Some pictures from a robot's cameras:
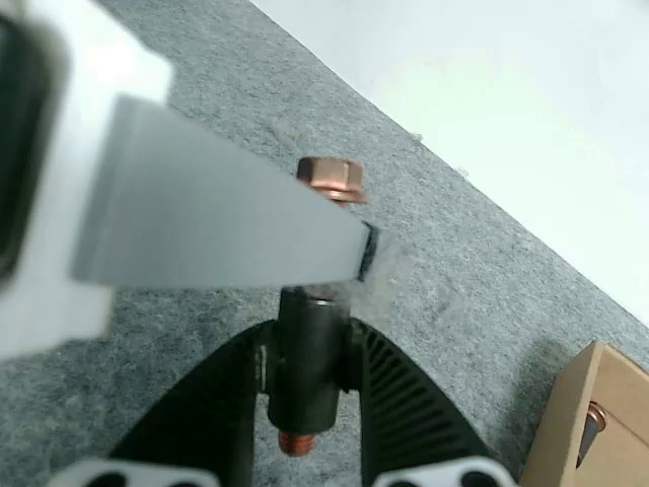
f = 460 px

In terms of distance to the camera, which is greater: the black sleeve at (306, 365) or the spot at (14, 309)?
the black sleeve at (306, 365)
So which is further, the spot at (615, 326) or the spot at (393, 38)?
the spot at (393, 38)
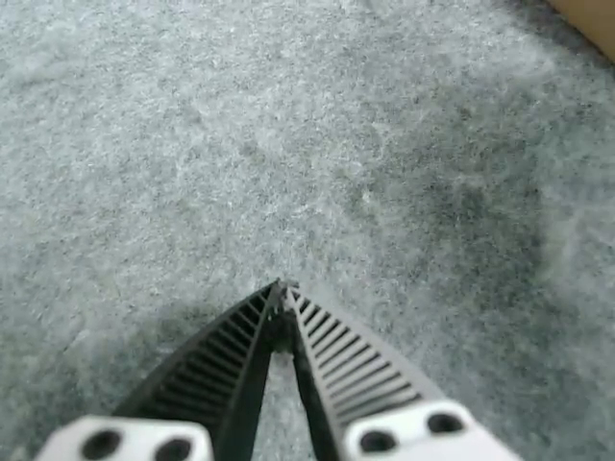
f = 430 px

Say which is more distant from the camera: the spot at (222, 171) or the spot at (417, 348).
the spot at (222, 171)
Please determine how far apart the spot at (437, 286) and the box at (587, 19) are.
16.1cm
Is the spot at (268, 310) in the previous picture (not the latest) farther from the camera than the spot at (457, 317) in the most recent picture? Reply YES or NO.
YES
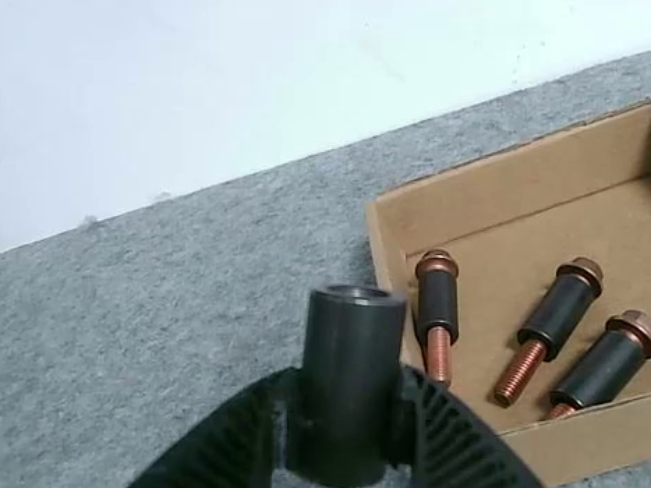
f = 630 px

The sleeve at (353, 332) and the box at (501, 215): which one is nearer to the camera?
the sleeve
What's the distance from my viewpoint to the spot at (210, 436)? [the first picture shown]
8.2cm
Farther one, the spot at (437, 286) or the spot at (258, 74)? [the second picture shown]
the spot at (258, 74)
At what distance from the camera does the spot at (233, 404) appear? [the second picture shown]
8.5cm
